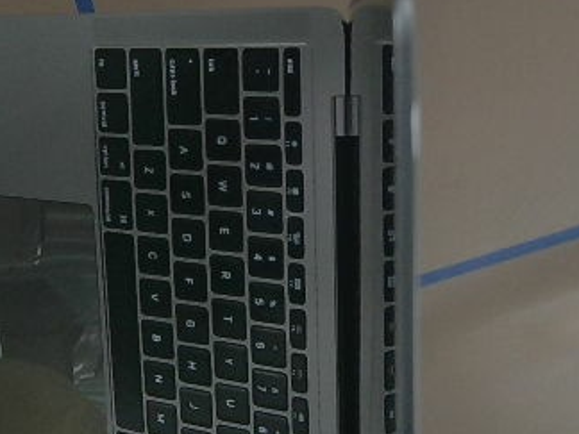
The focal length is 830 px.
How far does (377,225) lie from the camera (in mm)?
193

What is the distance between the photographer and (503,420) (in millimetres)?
675

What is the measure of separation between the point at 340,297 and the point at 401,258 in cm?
3.9

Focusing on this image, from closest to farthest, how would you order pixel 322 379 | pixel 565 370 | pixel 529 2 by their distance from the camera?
pixel 322 379
pixel 529 2
pixel 565 370

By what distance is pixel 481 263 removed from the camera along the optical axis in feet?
2.08

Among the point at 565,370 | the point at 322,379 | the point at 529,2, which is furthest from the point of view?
the point at 565,370

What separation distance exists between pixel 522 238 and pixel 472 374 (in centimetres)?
11.5

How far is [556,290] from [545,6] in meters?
0.22

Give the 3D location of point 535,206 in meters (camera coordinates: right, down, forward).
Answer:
(0.190, -0.008, 0.633)

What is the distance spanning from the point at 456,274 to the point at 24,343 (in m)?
0.42

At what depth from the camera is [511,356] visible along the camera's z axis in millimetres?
662

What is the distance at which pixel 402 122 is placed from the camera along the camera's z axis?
17.3cm

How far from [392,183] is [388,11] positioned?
4.0cm

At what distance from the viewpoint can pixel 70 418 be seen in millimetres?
271

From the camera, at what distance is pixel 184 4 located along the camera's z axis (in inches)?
21.07

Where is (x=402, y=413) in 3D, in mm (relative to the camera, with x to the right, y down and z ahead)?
(24, 41, 175)

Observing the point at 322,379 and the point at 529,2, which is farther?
the point at 529,2

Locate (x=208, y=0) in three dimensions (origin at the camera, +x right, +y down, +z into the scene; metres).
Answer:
(-0.053, -0.141, 0.537)

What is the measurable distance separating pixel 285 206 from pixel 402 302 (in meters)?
0.05

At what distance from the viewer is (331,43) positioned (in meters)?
0.19

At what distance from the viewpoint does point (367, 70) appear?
0.622ft
